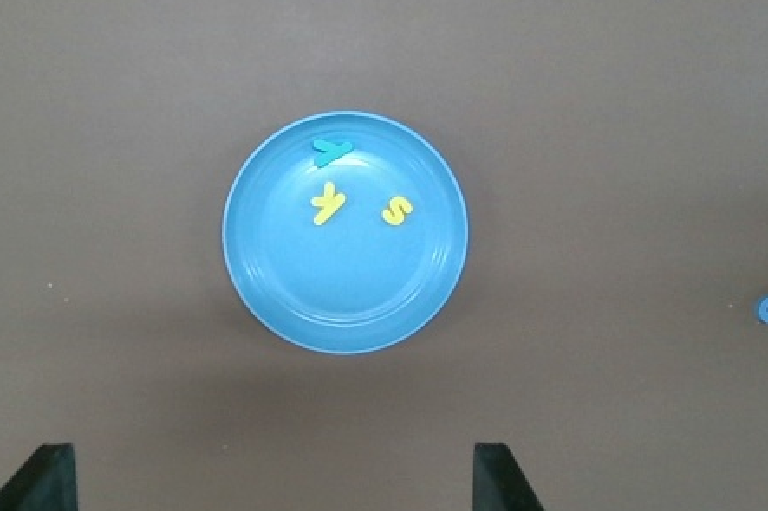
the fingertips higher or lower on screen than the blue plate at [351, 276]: lower
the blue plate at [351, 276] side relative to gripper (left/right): right
